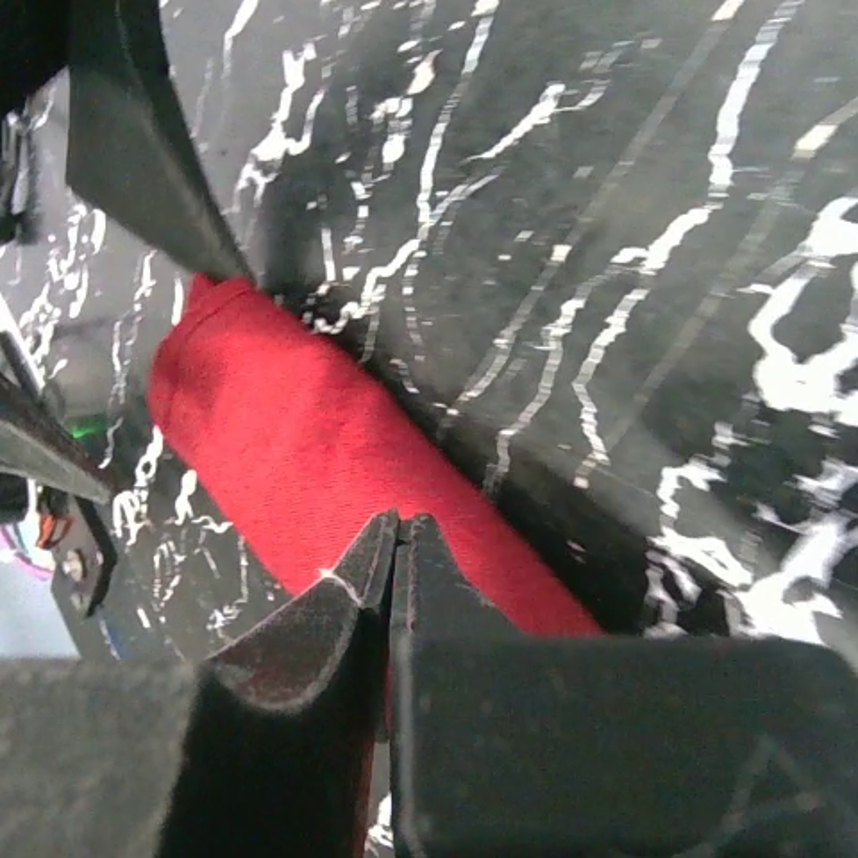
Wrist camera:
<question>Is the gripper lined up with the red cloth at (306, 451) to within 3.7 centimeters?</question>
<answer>no</answer>
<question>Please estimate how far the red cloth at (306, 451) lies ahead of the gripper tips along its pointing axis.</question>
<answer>approximately 6.1 centimeters</answer>
